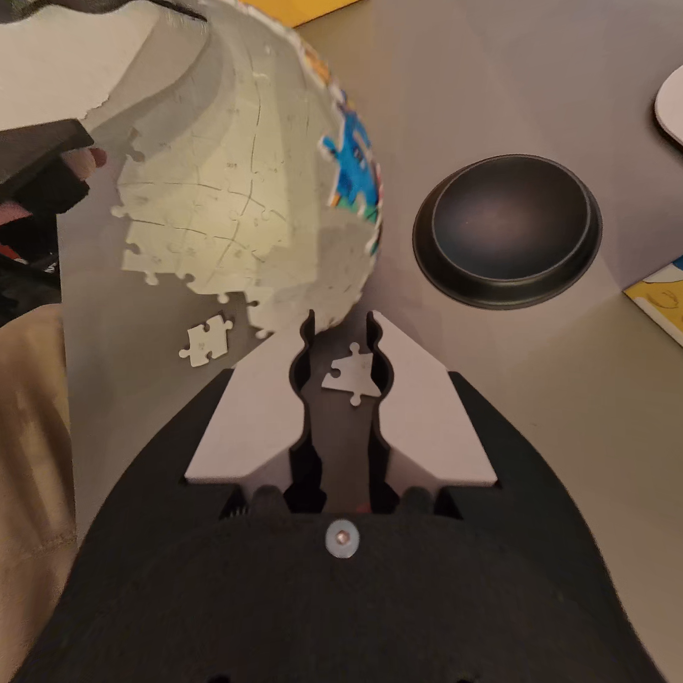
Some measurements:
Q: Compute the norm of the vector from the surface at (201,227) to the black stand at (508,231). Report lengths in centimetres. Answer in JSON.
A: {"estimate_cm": 16.8}
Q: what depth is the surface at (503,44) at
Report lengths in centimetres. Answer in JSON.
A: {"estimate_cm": 18.3}
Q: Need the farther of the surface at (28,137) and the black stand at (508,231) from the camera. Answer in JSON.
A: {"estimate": "black stand at (508,231)"}
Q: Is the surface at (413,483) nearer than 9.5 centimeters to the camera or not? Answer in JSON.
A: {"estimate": true}
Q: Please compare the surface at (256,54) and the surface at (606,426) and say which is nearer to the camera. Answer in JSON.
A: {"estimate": "surface at (256,54)"}
